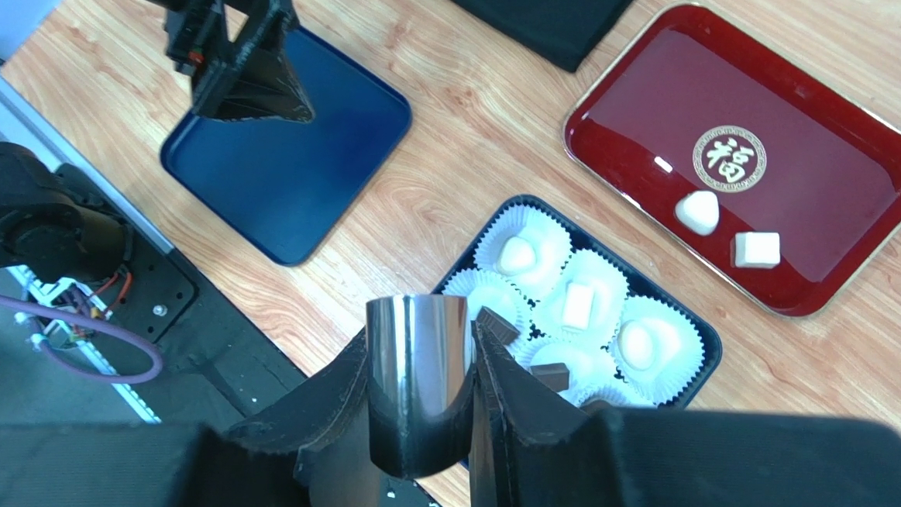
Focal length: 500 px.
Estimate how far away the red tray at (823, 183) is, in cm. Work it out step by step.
Physical size ≈ 24.2 cm
Opposite edges: (621, 56), (874, 251)
Size in pixels = √((874 - 621)² + (251 - 56)²) = 319 px
Depth = focal length · physical size / size in pixels = 500 · 24.2 / 319 = 37.9 cm
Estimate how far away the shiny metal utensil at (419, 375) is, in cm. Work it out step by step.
Physical size ≈ 4.0 cm
Opposite edges: (419, 294), (419, 477)
Size in pixels = 477 - 294 = 183 px
Depth = focal length · physical size / size in pixels = 500 · 4.0 / 183 = 10.9 cm
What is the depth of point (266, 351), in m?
0.437
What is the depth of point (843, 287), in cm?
36.1
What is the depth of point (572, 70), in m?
0.425
